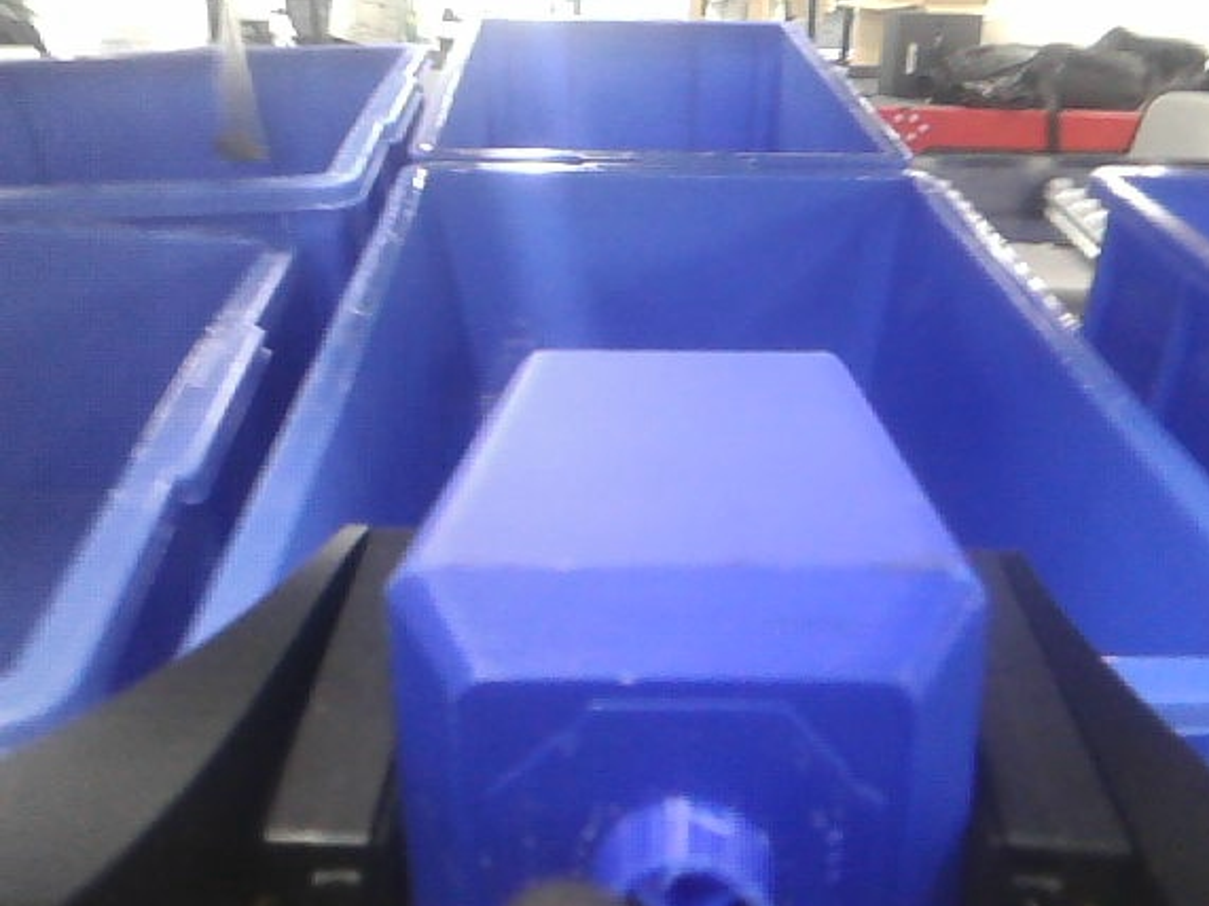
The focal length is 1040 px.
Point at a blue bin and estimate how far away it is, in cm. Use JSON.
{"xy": [623, 92], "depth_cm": 110.1}
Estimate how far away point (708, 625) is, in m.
0.072
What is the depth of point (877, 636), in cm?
7.1
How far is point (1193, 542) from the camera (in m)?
0.383
